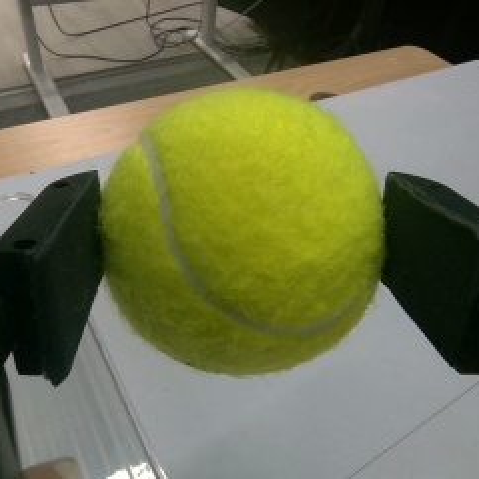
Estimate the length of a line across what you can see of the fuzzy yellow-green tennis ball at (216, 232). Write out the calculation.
Physical span ≈ 6.8 cm
Edge pixels: (102, 241), (385, 220)
Span in the image = √((385 - 102)² + (241 - 220)²) = 284 px
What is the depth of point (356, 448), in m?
0.23
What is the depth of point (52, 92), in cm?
156.1
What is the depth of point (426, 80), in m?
0.53
